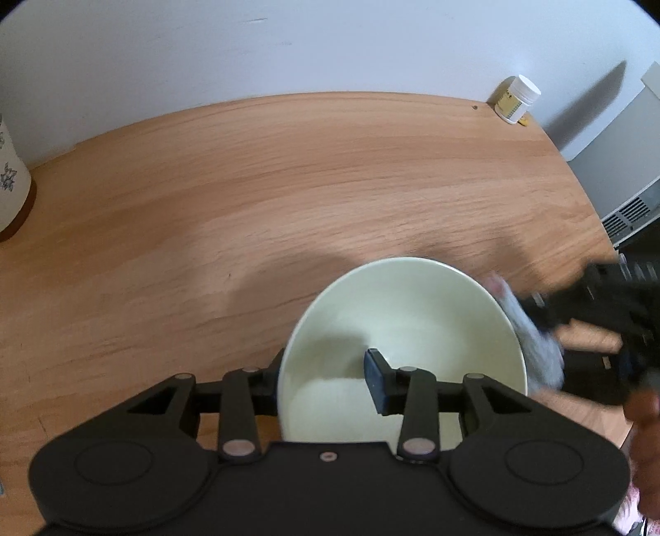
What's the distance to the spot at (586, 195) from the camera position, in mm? 336 mm
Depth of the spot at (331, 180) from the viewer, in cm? 22.0 cm
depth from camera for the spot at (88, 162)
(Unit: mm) 180 mm
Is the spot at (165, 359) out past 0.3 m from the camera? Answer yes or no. No
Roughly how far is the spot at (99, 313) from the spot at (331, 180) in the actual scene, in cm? 18.5 cm
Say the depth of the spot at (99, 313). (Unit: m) 0.150 m
